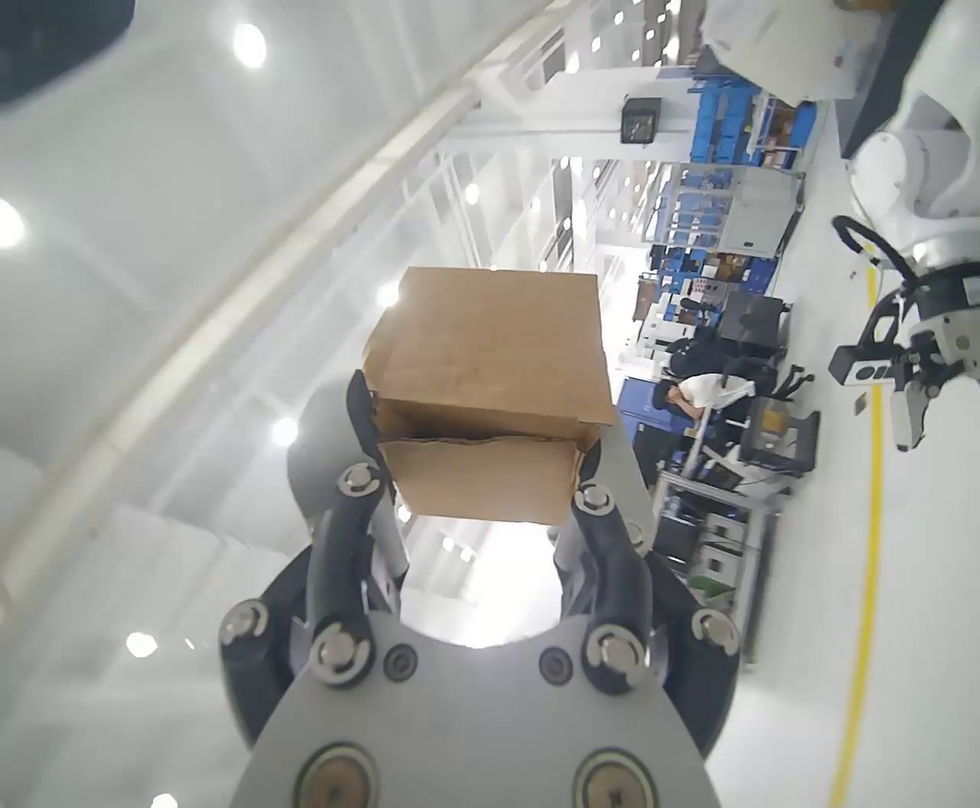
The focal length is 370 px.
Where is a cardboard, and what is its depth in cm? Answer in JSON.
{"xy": [488, 377], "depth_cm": 11.0}
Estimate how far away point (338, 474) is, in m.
0.087
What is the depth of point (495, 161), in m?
7.193
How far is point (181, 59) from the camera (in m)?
3.654
